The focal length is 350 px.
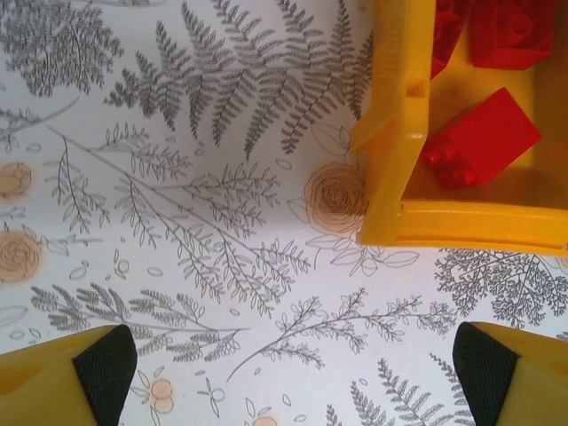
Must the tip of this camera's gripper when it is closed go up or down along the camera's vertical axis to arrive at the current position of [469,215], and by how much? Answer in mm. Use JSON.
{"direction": "up", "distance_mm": 34}

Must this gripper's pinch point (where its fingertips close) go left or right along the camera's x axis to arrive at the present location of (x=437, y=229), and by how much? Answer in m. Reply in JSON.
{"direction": "right", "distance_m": 0.067}

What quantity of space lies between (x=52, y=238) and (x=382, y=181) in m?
0.169

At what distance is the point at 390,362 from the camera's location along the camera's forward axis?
19.0 centimetres

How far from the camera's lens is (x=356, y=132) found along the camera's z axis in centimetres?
18.3

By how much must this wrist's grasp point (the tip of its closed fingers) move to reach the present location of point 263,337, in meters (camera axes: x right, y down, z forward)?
(-0.015, 0.032, 0.092)

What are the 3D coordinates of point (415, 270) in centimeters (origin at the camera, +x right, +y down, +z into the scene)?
(7.2, 3.2, 19.4)

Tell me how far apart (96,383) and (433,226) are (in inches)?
5.52

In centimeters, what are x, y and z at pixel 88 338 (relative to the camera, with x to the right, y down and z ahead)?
(-4.7, 3.0, 8.2)

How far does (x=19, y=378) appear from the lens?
0.071 meters

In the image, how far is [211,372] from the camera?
18.2 cm

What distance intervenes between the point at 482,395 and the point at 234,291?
0.128m

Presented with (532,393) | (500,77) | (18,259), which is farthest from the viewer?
(500,77)

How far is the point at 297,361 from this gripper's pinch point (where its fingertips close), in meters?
0.103

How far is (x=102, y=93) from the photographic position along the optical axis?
187mm

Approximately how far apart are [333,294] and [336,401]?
58mm

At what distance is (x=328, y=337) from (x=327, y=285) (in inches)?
1.12

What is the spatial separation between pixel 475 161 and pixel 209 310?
0.154m

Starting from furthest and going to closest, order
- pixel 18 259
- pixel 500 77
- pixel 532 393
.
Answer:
pixel 500 77 > pixel 18 259 > pixel 532 393

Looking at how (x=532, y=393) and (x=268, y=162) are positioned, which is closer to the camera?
(x=532, y=393)

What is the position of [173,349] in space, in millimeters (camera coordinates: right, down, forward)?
(-60, 72, 182)

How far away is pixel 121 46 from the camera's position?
7.45 inches

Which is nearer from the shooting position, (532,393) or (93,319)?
(532,393)

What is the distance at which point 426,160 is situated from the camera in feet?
0.621

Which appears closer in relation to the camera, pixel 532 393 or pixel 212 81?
pixel 532 393

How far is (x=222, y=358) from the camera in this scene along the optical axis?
0.601 feet

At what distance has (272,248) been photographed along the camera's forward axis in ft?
0.619
